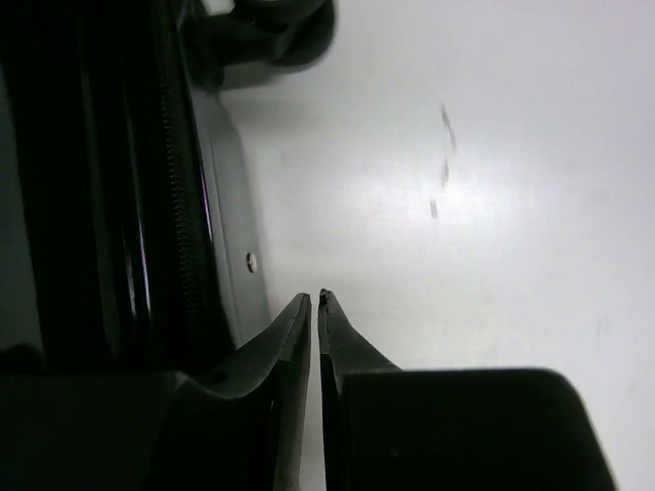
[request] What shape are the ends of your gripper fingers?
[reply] They taper to narrow points.
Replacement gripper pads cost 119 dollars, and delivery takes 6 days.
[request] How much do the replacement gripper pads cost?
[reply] 119 dollars.
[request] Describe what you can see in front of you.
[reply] A pale, mostly bare surface with a few dark marks fills the right side of the view. On the left is a black structure with a grey strip along its edge, and a dark rounded part sits near the top. Your dark gripper fingers reach in from the bottom.
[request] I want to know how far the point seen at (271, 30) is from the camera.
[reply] 0.174 meters
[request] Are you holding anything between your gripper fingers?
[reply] No, nothing.
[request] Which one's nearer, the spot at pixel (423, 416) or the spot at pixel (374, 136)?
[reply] The spot at pixel (423, 416)
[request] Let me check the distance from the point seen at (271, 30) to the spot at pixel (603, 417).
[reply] 0.271 meters
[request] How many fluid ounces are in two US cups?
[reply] There are 16 US fluid ounces in two US cups.
